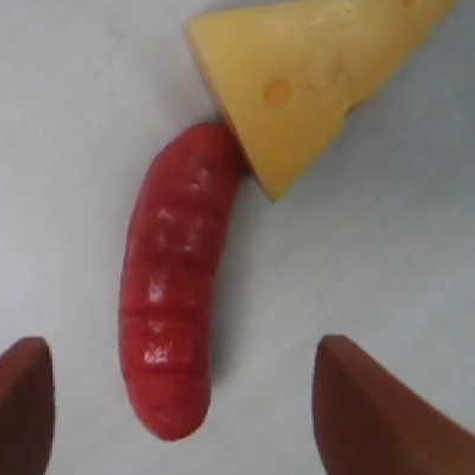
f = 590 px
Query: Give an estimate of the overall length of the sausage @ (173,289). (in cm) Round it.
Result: 9
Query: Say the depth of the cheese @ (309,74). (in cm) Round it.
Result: 15
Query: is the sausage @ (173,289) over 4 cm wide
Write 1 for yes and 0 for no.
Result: 0
